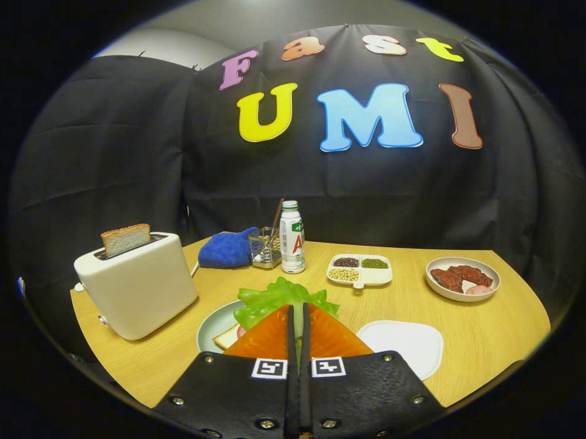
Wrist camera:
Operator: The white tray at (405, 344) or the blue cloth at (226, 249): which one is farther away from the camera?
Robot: The blue cloth
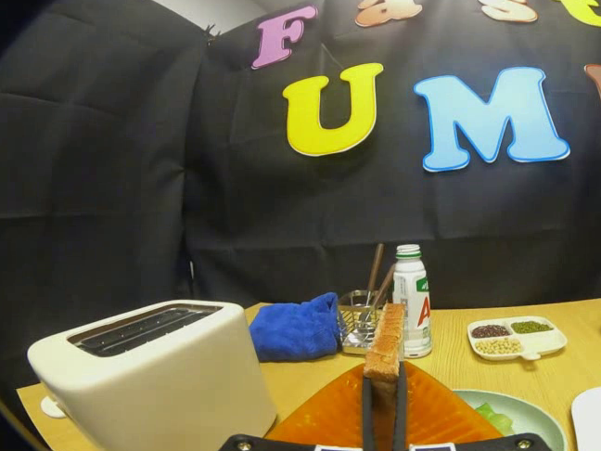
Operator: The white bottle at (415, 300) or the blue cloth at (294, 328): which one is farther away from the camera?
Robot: The blue cloth
